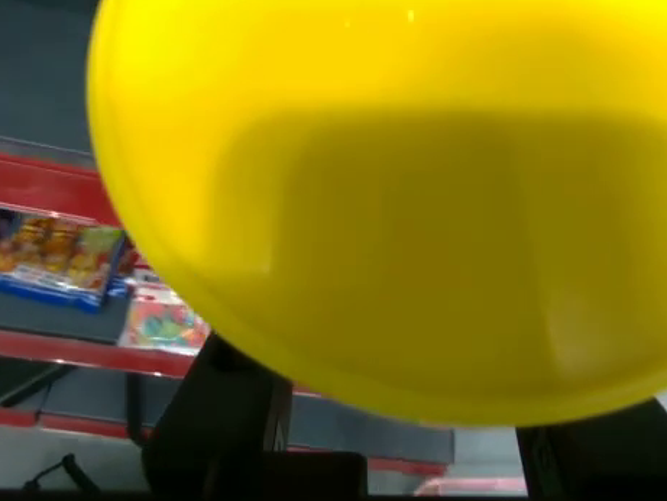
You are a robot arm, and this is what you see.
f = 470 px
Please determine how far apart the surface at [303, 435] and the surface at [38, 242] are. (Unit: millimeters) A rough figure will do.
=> 629 millimeters.
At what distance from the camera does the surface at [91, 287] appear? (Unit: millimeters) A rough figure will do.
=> 677 millimeters.
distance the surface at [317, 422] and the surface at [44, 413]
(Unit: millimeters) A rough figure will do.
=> 554 millimeters.
